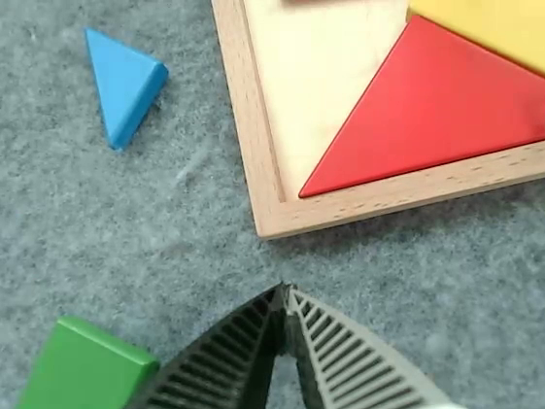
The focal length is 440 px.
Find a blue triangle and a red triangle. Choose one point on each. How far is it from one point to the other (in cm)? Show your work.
Blue triangle: at (130, 78), depth ≈ 15.0 cm
Red triangle: at (443, 101), depth ≈ 13.2 cm
Gap in the image plane ≈ 10.2 cm
Depth gap = 15.0 - 13.2 = 1.8 cm
Total distance = √(gap in the image plane² + depth gap²) = √(10.2² + 1.8²) = 10.4 cm
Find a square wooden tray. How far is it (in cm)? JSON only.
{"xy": [286, 130], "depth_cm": 14.4}
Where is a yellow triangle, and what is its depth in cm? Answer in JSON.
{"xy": [542, 34], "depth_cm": 13.0}
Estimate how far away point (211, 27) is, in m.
0.158
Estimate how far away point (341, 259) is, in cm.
13.8
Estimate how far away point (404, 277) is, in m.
0.134
